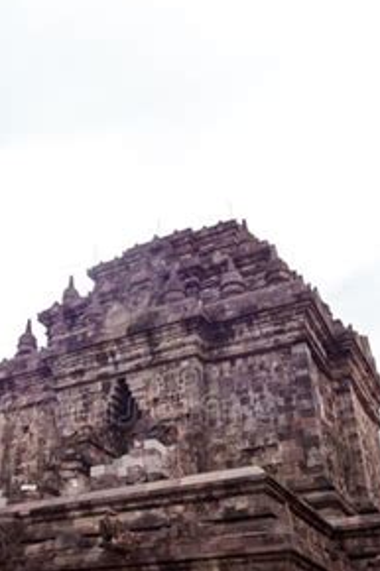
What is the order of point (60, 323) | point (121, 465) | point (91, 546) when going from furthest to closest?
point (60, 323) → point (121, 465) → point (91, 546)

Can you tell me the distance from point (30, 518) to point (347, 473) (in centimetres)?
1048

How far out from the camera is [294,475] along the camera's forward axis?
53.4 feet

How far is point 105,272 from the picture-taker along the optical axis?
24.0 m

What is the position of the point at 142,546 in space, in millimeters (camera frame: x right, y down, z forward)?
(-630, 3539, 8796)

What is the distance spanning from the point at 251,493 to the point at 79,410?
11529 mm

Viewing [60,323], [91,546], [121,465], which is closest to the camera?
[91,546]

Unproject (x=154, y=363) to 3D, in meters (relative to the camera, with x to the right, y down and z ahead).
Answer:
(-1.02, 2.27, 19.06)

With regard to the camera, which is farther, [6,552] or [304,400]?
[304,400]

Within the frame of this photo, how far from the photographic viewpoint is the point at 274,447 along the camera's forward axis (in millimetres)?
16886

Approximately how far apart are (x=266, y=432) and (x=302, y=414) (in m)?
0.98

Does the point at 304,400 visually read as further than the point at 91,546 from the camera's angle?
Yes

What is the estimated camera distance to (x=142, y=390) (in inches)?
746

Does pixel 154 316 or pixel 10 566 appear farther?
pixel 154 316

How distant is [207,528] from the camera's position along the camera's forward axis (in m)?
8.69

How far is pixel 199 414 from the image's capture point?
58.8 feet

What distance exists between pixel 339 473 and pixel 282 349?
3514 mm

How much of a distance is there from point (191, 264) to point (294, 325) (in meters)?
5.06

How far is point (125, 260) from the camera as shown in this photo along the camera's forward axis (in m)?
24.0

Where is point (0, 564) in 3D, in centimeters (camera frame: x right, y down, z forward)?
(-287, 425, 967)

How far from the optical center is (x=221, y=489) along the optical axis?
29.8 ft

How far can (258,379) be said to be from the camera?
18.2 meters

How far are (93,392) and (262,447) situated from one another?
544 centimetres
